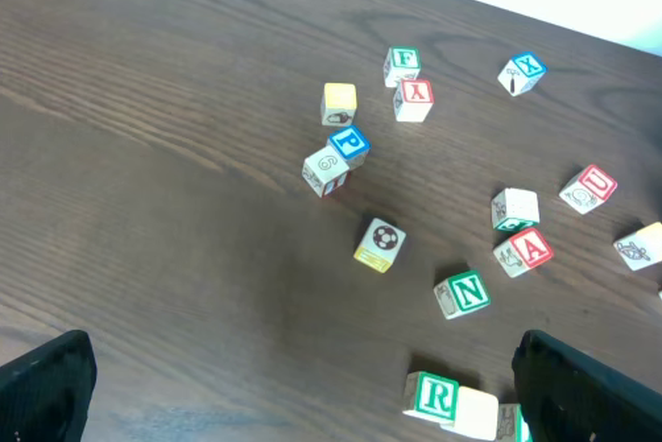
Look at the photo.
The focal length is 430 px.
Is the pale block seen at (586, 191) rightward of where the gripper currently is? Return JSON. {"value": true}
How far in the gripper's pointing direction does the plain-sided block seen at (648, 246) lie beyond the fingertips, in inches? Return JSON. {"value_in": 10}
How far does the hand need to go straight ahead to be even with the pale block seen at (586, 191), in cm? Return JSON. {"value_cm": 30}
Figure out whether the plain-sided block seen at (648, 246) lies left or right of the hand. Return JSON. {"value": "right"}
